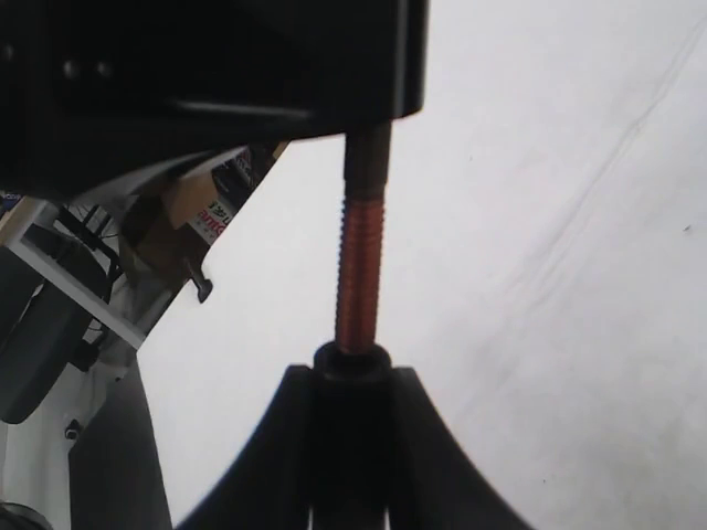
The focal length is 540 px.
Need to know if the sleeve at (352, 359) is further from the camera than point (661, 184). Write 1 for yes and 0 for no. 0
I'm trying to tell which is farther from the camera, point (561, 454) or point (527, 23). point (527, 23)
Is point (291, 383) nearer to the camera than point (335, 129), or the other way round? point (335, 129)
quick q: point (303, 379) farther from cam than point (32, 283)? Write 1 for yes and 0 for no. 0
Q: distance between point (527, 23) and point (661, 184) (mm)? 212
